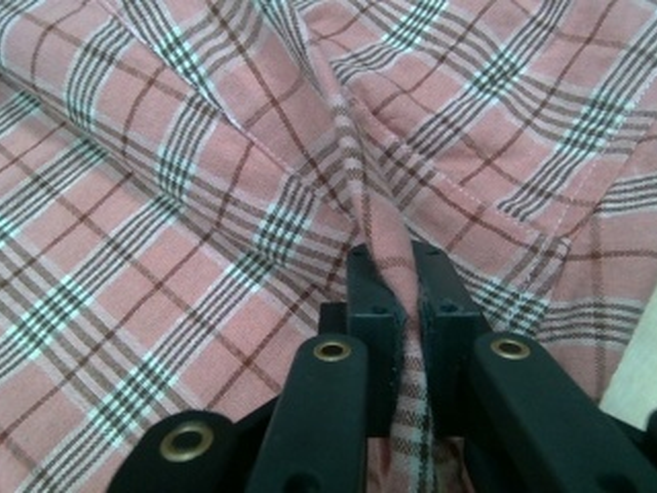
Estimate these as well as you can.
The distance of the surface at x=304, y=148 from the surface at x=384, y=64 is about 46 millimeters.
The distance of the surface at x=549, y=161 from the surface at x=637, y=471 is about 90 millimeters.
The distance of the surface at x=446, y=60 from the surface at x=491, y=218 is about 63 millimeters.
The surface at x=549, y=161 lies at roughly 118 millimeters from the camera.
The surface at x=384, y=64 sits 143 millimeters from the camera.
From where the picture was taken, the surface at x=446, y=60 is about 141 millimeters away.
